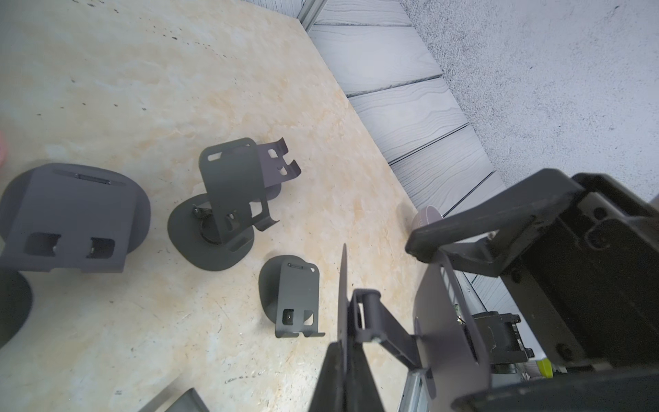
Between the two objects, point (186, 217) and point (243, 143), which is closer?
point (243, 143)

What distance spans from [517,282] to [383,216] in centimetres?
38.8

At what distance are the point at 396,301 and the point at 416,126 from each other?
426 mm

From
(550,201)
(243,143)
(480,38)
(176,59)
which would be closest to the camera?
(550,201)

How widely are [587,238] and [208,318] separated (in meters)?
0.27

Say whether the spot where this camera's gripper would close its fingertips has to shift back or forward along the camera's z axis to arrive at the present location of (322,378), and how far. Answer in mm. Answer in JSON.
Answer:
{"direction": "back", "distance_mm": 24}

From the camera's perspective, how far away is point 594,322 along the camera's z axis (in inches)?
4.06

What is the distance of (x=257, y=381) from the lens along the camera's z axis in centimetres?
22.7

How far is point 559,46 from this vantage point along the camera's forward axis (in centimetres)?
44.5

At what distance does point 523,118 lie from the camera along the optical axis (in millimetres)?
515

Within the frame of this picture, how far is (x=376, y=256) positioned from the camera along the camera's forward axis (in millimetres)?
441

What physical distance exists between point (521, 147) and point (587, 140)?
108mm

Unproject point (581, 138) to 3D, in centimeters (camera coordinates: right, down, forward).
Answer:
(51.4, -15.9, 48.4)

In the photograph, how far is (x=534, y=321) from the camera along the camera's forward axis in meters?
0.12

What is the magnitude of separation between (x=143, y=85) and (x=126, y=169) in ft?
0.35

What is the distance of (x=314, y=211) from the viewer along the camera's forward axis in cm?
37.4

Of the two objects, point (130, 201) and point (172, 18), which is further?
point (172, 18)

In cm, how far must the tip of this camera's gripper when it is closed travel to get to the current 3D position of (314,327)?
19.1

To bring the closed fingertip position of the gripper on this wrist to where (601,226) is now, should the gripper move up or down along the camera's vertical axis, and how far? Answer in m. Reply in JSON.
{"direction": "up", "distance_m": 0.048}

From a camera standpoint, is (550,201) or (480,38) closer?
(550,201)

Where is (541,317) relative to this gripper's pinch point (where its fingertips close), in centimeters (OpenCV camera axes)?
(10.6, -0.2, 2.5)

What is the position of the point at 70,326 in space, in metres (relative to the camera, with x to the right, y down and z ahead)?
(-0.187, 0.070, 0.161)

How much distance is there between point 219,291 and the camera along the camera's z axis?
0.23 meters

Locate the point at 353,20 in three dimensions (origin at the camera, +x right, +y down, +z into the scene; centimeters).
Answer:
(4.0, -46.1, 57.4)

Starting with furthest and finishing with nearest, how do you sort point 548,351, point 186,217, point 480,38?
point 480,38 → point 186,217 → point 548,351

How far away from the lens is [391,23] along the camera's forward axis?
1.805ft

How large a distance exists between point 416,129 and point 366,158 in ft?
0.54
